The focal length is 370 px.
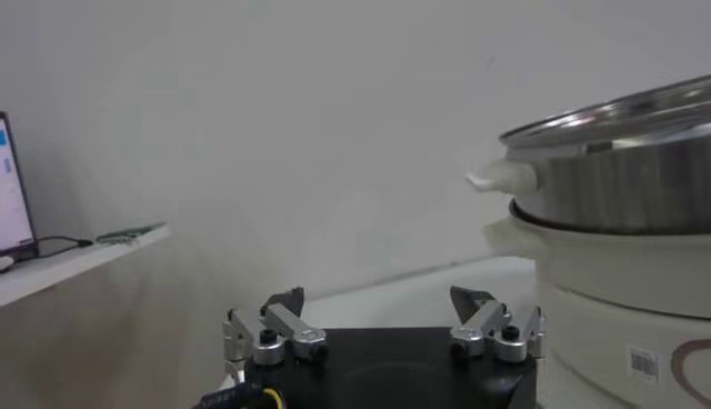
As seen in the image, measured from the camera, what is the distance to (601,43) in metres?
0.565

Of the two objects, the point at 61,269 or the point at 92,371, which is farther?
the point at 92,371

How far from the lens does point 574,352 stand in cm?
30.7

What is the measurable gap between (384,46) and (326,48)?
0.099 meters

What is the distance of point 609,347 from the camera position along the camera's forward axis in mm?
270

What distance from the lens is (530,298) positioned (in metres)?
0.473

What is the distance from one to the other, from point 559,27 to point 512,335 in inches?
23.16

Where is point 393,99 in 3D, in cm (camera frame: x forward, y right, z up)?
(61.4, 5.8, 18.2)

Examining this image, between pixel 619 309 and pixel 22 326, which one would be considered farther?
pixel 22 326

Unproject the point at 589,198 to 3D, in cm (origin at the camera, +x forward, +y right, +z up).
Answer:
(25.1, 16.0, 0.7)

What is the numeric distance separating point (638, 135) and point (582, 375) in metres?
0.212

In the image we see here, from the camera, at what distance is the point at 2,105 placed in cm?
68.3

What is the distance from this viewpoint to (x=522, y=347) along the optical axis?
148 millimetres

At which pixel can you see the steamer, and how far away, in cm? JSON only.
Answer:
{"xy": [622, 167], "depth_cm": 22.6}

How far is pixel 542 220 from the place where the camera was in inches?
11.80

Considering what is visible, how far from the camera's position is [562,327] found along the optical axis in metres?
0.315

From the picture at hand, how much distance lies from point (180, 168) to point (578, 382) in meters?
0.673

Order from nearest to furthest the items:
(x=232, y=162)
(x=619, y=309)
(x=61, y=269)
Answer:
(x=619, y=309) → (x=61, y=269) → (x=232, y=162)
